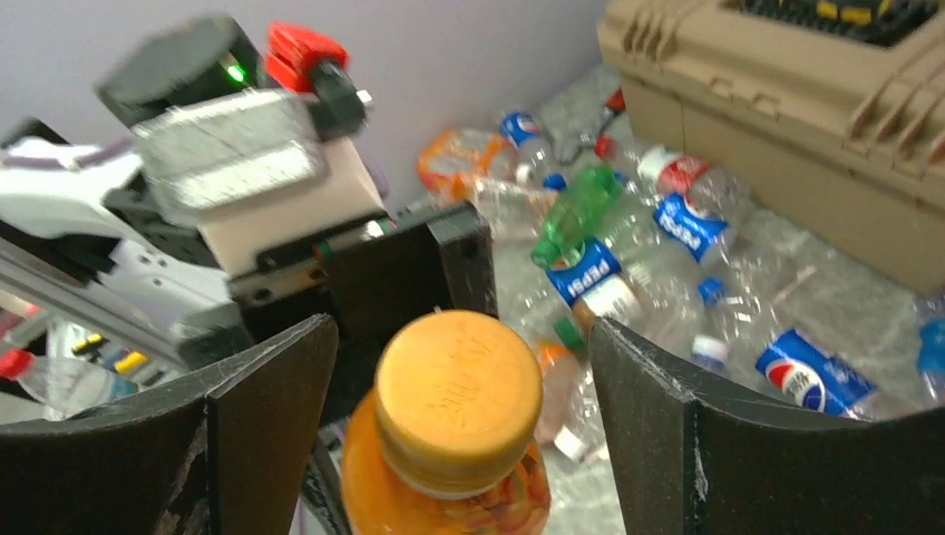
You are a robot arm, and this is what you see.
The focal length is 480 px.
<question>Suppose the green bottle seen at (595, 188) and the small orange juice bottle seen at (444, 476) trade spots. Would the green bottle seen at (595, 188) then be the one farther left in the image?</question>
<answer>yes</answer>
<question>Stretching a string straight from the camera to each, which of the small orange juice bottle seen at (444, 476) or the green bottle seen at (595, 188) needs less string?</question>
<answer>the small orange juice bottle</answer>
